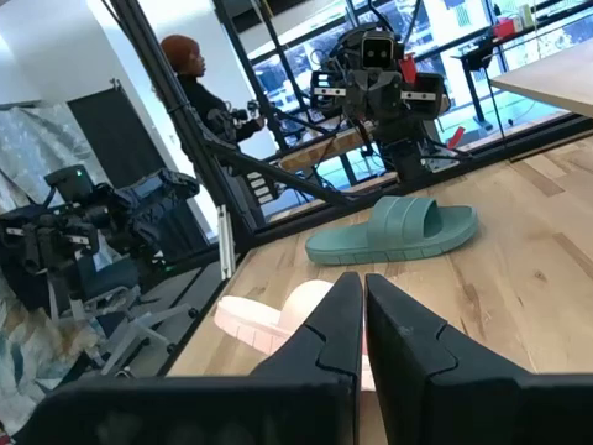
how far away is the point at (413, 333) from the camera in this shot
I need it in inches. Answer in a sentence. The distance from the camera to the point at (413, 333) is 2.8in.
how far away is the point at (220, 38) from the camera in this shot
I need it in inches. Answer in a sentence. The distance from the camera to the point at (220, 38) is 134.4in.
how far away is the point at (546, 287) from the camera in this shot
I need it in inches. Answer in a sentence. The distance from the camera to the point at (546, 287) is 13.7in.
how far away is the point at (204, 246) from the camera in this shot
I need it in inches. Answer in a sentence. The distance from the camera to the point at (204, 246) is 36.7in.
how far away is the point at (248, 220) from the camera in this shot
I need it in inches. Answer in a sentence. The distance from the camera to the point at (248, 220) is 33.8in.
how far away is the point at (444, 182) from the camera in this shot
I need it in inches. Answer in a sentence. The distance from the camera to the point at (444, 182) is 28.3in.
